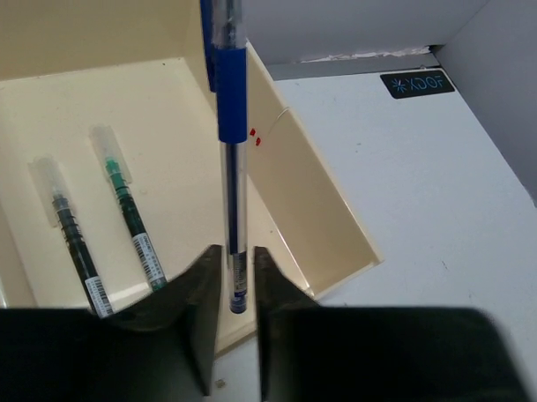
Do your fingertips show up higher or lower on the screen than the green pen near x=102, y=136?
lower

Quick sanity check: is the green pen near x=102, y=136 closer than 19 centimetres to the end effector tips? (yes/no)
yes

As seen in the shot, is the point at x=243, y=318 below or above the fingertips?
below

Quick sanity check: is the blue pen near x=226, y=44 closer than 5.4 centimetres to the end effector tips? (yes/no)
no

